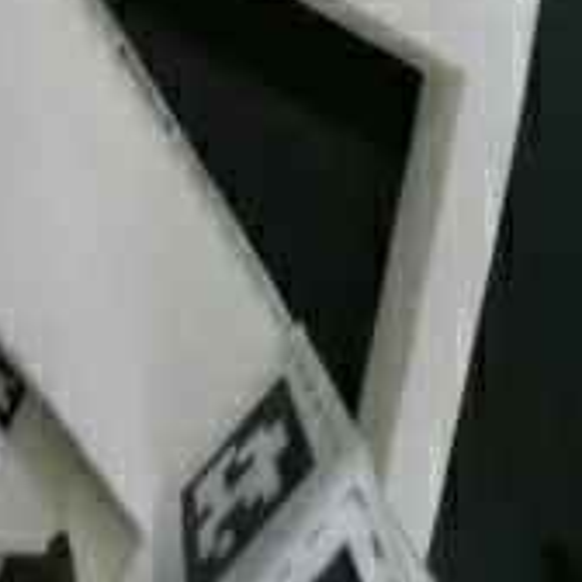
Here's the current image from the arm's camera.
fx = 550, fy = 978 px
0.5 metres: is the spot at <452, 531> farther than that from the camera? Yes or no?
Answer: no
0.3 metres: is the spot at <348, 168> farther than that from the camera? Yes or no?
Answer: no
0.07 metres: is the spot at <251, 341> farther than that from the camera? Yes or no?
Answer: yes
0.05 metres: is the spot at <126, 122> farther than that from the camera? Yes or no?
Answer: yes
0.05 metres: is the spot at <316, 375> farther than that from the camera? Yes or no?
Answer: yes
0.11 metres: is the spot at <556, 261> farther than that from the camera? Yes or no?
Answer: yes
